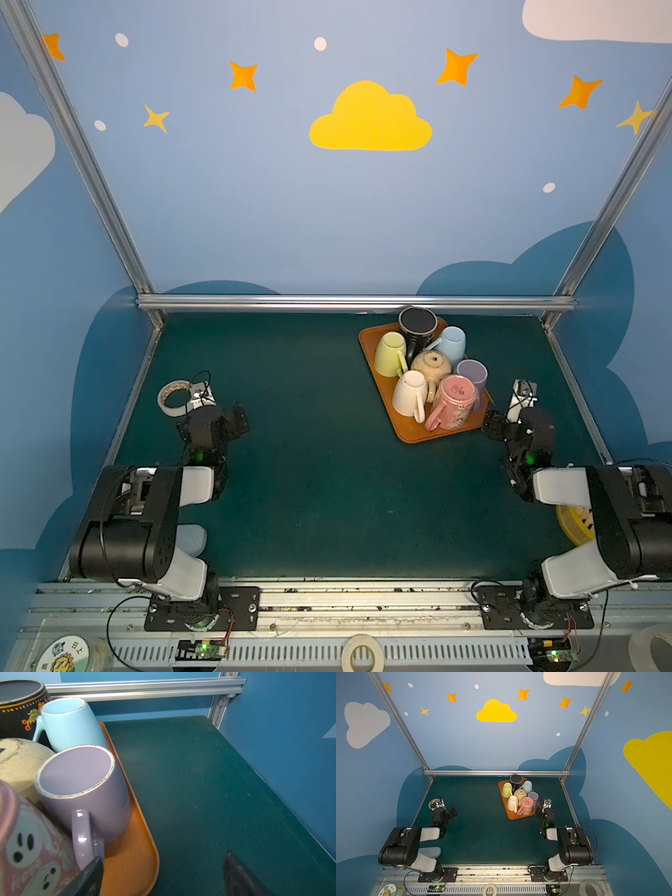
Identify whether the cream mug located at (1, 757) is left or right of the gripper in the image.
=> Left.
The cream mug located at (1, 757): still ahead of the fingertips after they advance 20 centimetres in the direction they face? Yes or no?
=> No.
